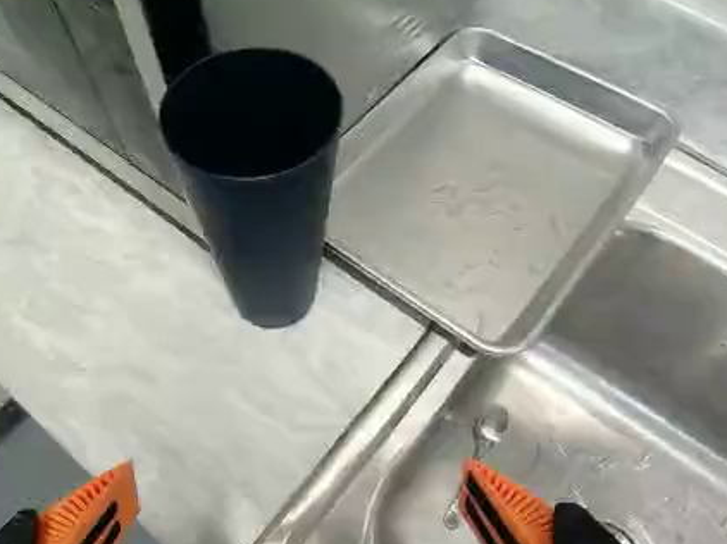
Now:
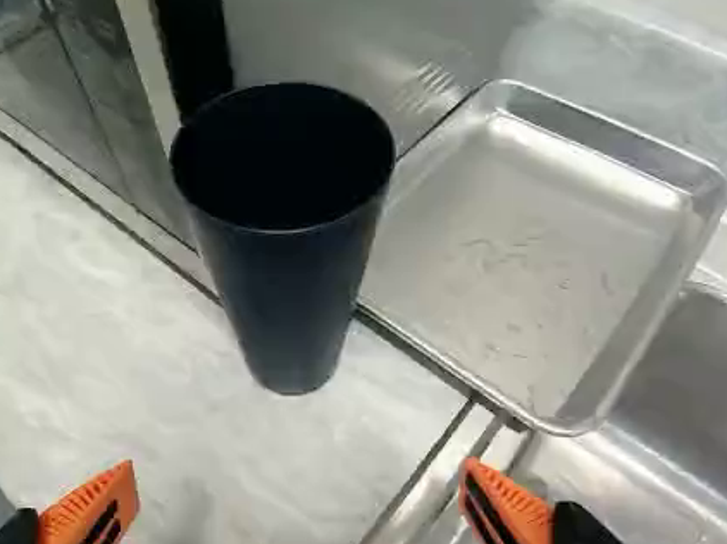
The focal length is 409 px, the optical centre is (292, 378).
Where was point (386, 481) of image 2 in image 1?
[353, 397]
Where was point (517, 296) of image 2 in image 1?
[474, 237]
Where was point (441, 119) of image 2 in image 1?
[416, 65]
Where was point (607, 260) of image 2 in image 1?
[558, 203]
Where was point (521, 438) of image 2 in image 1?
[470, 361]
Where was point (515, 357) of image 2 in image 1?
[468, 290]
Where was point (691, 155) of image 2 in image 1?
[642, 101]
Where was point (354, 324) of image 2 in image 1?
[326, 264]
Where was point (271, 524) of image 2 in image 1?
[256, 433]
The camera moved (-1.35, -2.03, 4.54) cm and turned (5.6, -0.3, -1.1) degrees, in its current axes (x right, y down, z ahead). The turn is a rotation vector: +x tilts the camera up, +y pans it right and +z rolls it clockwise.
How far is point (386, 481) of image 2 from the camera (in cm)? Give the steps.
Match in image 1: (353, 397)
Lens distortion: small
With the camera's turn undone = (353, 397) rotated by (-5.6, 0.3, 1.1) degrees = (355, 439)
Parallax in y = 439 - 481 = -42 px
Pixels from centre = 439 - 378 = 61 px
Depth = (focal length * move down - pixels from centre * move ahead) / parallax = (409 * (-2.03) - 61 * 4.54) / (-42) = (-830.27 - 276.94) / (-42) = -1107.21 / (-42) = 26.4 cm
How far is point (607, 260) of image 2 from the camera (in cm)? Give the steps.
Match in image 1: (558, 203)
Lens distortion: small
With the camera's turn undone = (558, 203) rotated by (-5.6, 0.3, 1.1) degrees = (554, 253)
Parallax in x = 554 - 607 = -53 px
Pixels from centre = 554 - 292 = 262 px
Depth = (focal length * move right - pixels from centre * move ahead) / parallax = (409 * (-1.35) - 262 * 4.54) / (-53) = (-552.15 - 1189.48) / (-53) = -1741.63 / (-53) = 32.9 cm
